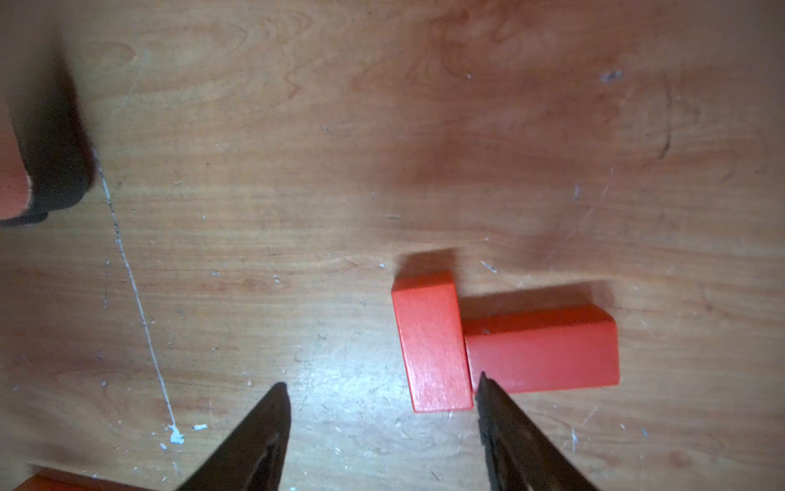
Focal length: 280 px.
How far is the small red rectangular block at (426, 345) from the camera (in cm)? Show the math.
Actual size: about 2.9 cm
Opposite edges: (402, 349), (463, 339)
Size in the image = sqrt((463 - 402)^2 + (349 - 339)^2) = 62 px
Depth = focal length * actual size / size in the image = 280 * 2.9 / 62 = 13.1 cm
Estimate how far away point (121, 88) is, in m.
0.153
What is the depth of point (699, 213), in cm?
11.8
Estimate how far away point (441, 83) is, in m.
0.126
